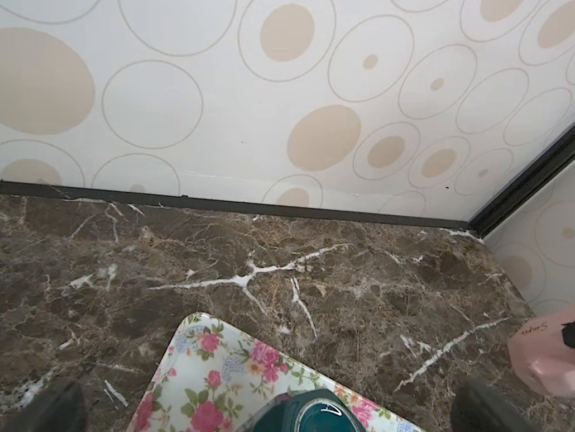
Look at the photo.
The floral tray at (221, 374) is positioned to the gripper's left.
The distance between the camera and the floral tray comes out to 339 mm.
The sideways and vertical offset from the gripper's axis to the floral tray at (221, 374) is 38 mm to the left and 204 mm down.
